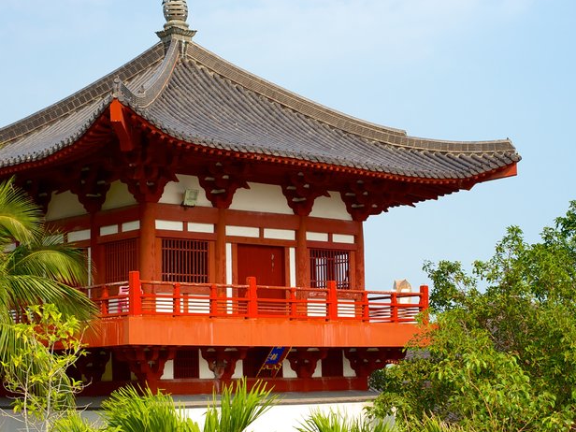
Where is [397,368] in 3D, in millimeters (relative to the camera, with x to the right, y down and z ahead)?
(1822, 2536, 19199)

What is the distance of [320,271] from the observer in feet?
74.2

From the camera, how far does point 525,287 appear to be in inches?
747

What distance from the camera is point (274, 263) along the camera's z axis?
22.0m

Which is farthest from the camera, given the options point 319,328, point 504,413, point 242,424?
point 319,328

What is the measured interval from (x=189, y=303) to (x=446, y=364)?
4775 mm

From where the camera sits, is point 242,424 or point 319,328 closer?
point 242,424

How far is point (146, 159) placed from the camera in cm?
1951

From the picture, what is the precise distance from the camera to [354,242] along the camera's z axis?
907 inches

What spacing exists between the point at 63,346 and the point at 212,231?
140 inches

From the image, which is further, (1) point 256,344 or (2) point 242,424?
(1) point 256,344

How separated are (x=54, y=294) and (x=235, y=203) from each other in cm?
411

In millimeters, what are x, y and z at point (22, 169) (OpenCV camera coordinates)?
(-4758, -832, 21005)

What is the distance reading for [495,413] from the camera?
17.4 meters

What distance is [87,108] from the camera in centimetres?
2537

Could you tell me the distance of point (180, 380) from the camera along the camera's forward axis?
20192 millimetres

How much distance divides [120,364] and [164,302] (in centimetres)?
184

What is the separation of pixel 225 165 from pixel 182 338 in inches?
135

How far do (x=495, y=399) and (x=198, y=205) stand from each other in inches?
265

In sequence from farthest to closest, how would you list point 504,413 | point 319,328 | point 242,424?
point 319,328 > point 504,413 > point 242,424

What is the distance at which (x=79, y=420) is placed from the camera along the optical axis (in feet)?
47.4

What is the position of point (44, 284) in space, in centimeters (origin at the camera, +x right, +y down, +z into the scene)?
(-392, 111, 1885)
